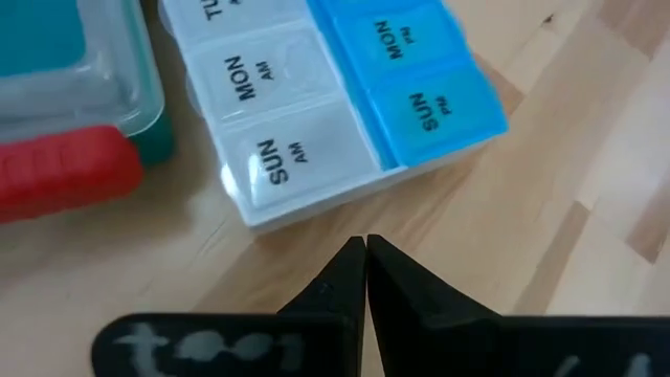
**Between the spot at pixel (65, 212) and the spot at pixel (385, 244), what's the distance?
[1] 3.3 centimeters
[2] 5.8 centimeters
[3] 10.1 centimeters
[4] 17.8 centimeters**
[3] 10.1 centimeters

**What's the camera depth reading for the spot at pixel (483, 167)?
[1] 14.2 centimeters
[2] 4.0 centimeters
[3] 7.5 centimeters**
[1] 14.2 centimeters

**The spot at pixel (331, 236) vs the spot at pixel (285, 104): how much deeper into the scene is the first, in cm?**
2.5 centimeters

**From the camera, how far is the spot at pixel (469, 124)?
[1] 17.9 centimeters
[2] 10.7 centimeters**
[2] 10.7 centimeters

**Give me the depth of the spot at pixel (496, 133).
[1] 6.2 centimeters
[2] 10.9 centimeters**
[2] 10.9 centimeters

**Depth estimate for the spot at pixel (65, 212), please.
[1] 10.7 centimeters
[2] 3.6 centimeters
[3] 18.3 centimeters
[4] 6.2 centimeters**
[1] 10.7 centimeters

